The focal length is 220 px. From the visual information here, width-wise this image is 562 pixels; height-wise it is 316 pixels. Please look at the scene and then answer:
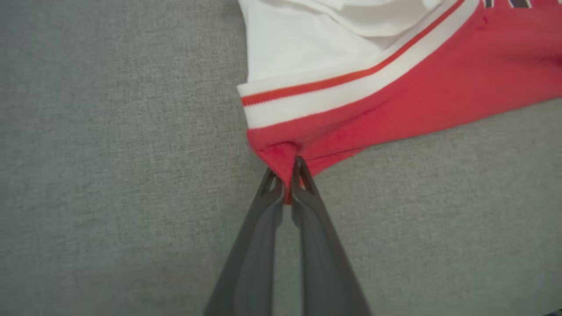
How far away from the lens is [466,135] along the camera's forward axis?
0.420 feet

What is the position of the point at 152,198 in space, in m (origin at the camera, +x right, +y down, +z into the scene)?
(-0.069, 0.026, 0.113)

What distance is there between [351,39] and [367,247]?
11.9 cm

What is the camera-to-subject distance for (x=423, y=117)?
126mm

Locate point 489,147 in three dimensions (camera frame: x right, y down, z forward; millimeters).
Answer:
(131, -2, 128)

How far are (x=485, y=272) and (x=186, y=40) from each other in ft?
0.76

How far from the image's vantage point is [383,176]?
122 mm

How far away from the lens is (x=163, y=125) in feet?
0.39

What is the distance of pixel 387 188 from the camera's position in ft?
0.40

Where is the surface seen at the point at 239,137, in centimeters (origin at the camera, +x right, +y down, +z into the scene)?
(-2.3, -0.7, 12.0)

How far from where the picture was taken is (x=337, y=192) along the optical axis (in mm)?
119

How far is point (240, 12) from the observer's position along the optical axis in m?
0.13

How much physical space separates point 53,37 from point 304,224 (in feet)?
0.63

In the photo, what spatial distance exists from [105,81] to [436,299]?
0.768 feet

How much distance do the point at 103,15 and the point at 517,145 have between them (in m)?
0.28

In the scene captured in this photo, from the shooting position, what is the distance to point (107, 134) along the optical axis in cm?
11.7

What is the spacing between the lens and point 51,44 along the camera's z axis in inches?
5.00

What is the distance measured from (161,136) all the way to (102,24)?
0.09 metres

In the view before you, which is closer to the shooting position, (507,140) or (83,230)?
(83,230)
